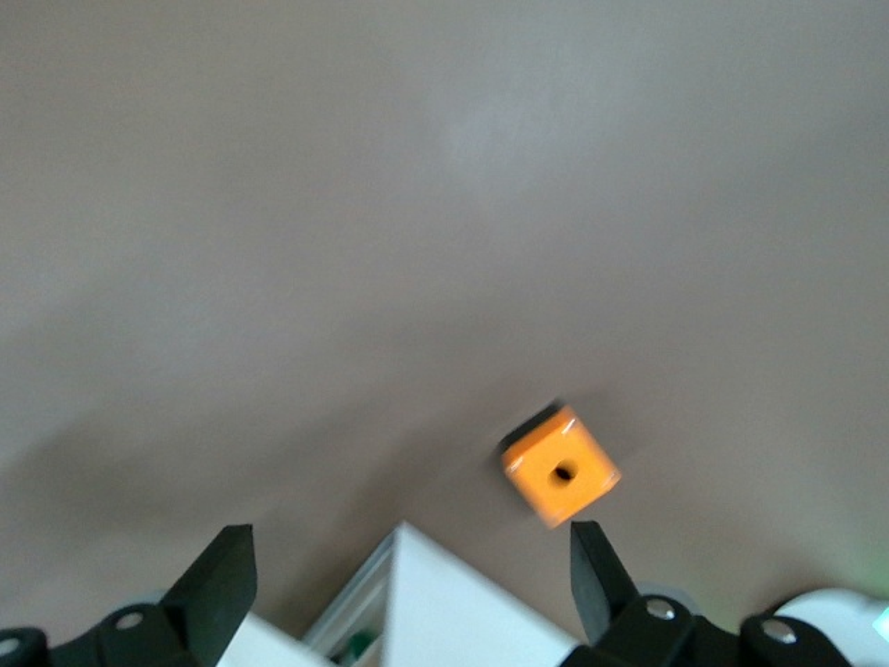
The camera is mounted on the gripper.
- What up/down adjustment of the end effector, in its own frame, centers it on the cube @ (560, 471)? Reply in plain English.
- The gripper's vertical error to the cube @ (560, 471), expressed in its own frame, is 11 centimetres down.
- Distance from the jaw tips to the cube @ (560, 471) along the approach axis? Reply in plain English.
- In the gripper's forward direction, the gap from the tips to the cube @ (560, 471) measures 33 centimetres.
